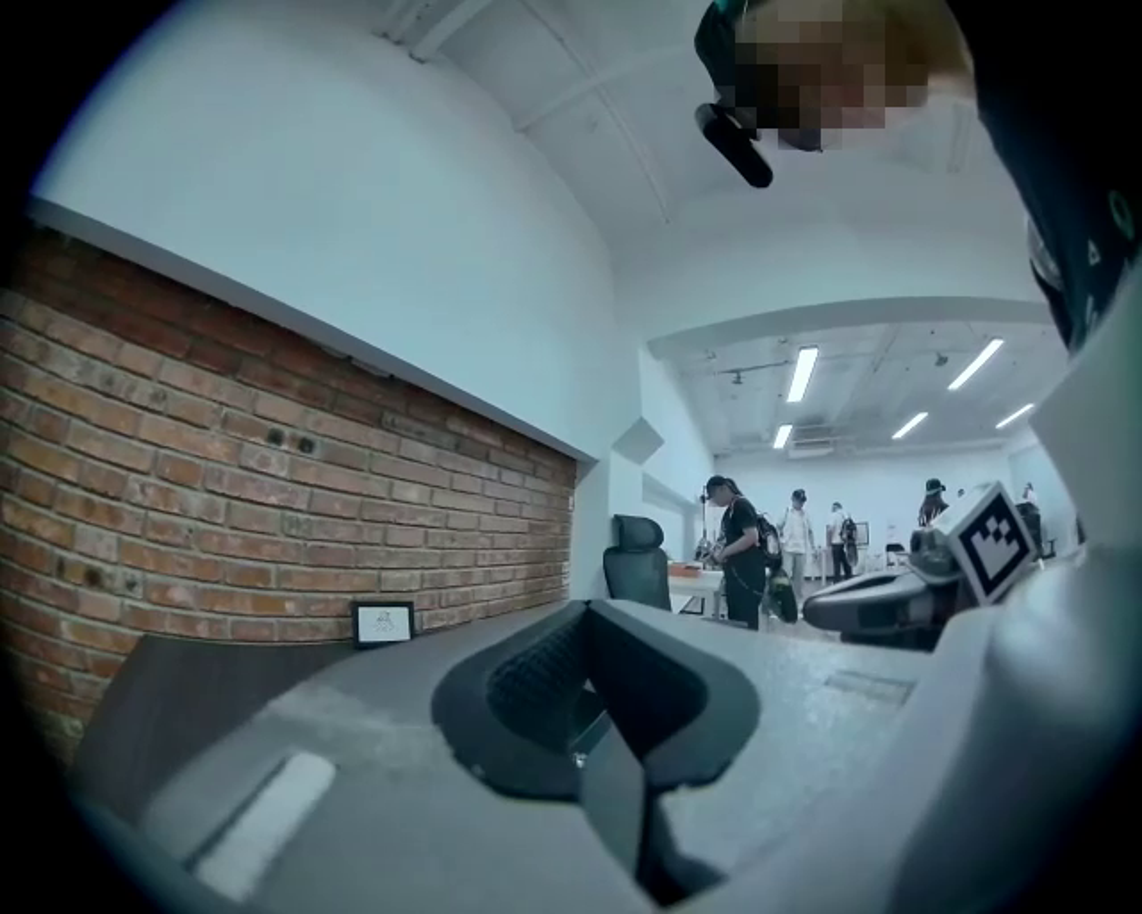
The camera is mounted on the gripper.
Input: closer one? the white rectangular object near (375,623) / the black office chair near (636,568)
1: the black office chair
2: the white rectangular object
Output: 2: the white rectangular object
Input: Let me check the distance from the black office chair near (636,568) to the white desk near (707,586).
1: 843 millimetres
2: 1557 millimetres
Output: 1: 843 millimetres
